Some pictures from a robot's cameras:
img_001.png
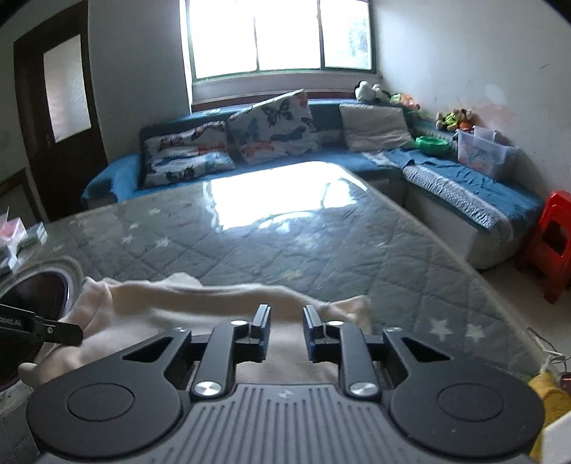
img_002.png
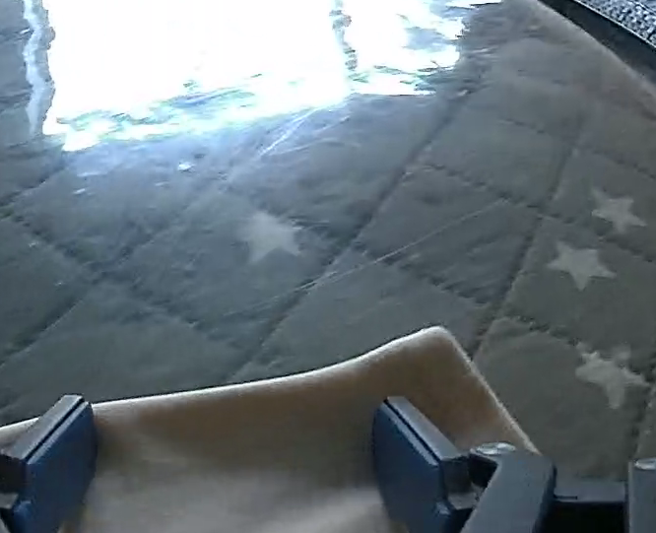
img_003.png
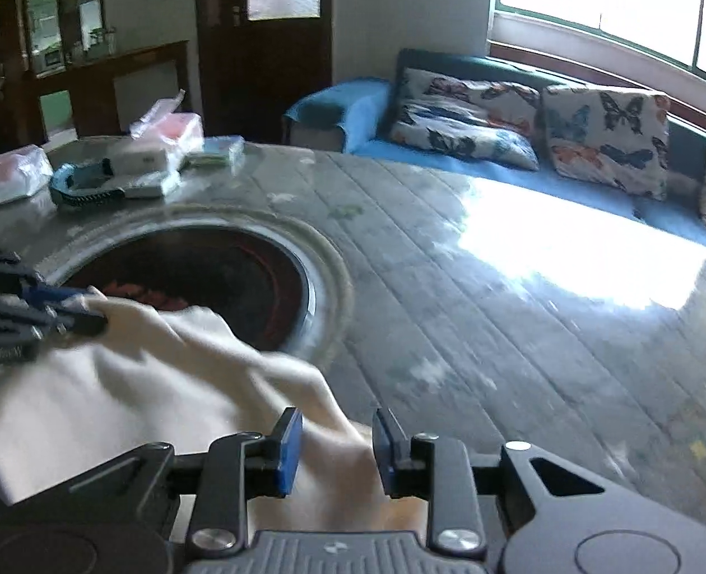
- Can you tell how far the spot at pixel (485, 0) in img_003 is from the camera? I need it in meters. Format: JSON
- {"estimate_m": 1.57}
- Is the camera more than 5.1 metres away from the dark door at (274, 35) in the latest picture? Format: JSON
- {"estimate": false}
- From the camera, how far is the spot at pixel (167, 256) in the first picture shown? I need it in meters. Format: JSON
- {"estimate_m": 0.31}
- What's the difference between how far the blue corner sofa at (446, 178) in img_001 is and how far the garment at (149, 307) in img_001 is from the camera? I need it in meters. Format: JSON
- {"estimate_m": 1.08}
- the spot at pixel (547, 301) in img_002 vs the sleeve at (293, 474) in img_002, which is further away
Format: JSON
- {"estimate": "spot at pixel (547, 301) in img_002"}
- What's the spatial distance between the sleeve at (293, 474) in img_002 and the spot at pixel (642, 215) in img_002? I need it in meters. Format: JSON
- {"estimate_m": 0.17}
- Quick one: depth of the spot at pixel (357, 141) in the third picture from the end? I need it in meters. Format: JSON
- {"estimate_m": 1.88}
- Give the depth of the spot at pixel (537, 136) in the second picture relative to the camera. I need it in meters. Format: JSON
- {"estimate_m": 0.29}
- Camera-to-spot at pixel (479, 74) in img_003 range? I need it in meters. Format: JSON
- {"estimate_m": 1.65}
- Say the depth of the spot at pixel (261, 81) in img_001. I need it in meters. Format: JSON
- {"estimate_m": 2.25}
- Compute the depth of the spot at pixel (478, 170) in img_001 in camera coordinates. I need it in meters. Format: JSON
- {"estimate_m": 1.39}
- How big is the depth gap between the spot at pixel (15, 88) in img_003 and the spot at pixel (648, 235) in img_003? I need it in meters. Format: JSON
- {"estimate_m": 2.28}
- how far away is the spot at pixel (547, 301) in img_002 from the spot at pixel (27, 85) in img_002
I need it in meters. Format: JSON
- {"estimate_m": 0.23}
